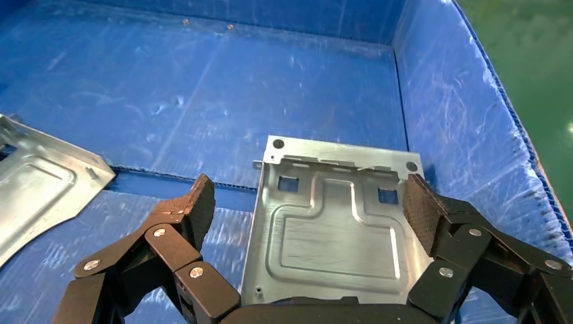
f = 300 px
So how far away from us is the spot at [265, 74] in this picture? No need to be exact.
28 cm
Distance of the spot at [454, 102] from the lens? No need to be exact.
19 cm
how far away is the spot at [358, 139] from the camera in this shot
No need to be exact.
23 cm
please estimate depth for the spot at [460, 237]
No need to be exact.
10 cm
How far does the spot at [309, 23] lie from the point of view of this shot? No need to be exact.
31 cm
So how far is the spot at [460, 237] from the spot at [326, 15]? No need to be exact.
28 cm
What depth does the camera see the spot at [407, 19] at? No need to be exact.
29 cm
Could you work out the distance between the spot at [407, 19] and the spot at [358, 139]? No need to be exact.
15 cm
